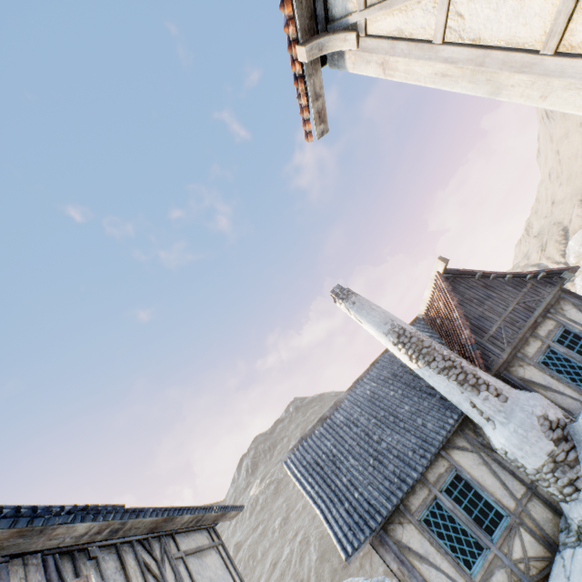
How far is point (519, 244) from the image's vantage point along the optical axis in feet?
238

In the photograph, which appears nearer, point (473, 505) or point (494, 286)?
point (473, 505)

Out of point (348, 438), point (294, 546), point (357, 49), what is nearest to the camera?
point (357, 49)

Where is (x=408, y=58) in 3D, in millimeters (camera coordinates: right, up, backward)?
(1197, 2363, -2959)

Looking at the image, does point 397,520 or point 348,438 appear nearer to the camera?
point 397,520

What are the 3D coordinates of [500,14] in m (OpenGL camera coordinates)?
(1.64, 2.17, -2.28)

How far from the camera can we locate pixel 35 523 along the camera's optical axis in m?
3.04

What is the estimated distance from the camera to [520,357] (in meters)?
8.07

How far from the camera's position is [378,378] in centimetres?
1055

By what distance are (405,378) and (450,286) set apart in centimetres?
339

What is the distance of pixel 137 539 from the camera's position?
500 cm

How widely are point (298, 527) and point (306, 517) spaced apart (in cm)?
179

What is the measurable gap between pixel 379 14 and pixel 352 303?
7.40 meters

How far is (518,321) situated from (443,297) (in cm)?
207

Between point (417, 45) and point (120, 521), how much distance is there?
274 inches

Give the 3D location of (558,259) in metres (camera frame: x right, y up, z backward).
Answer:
(39.37, 4.61, -42.78)

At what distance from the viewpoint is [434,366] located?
25.7 ft

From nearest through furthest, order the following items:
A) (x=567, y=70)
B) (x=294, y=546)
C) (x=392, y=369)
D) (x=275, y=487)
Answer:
1. (x=567, y=70)
2. (x=392, y=369)
3. (x=294, y=546)
4. (x=275, y=487)

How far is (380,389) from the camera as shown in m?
10.1

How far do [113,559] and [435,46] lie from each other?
7.61 metres

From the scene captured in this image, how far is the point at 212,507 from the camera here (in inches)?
271

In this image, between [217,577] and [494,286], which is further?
[494,286]

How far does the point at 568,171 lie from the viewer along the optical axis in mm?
52500
